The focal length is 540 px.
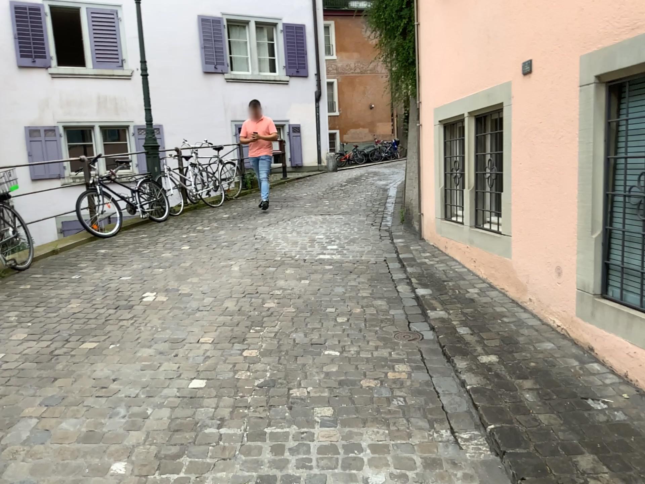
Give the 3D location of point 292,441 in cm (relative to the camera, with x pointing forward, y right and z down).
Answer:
(230, -11, 85)

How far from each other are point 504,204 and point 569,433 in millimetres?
1994

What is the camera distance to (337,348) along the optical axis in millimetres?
3234

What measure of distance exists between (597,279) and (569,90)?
3.44 feet

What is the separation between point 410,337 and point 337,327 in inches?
19.5

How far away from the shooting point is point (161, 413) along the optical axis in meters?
2.52

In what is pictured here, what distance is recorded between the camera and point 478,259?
172 inches

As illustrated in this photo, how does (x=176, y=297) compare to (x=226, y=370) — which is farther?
(x=176, y=297)

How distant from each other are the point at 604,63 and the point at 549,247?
1.10 metres

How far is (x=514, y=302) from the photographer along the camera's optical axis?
3.72 metres

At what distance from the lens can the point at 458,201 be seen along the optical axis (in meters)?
4.93

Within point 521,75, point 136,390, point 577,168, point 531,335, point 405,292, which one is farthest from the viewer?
point 405,292

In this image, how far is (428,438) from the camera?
232 cm

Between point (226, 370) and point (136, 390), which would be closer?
point (136, 390)

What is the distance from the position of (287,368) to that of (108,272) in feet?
8.94

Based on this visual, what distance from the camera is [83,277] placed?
4832 millimetres

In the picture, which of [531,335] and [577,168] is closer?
[577,168]

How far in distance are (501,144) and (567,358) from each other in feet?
5.76

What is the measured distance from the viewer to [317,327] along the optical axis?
3.56 m

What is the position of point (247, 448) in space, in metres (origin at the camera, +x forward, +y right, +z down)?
(2.25, -0.29, 0.87)

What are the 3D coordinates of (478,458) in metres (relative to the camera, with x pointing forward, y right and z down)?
(2.16, 0.65, 0.87)

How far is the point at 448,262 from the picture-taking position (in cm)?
494

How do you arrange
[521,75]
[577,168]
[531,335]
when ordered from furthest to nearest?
[521,75], [531,335], [577,168]
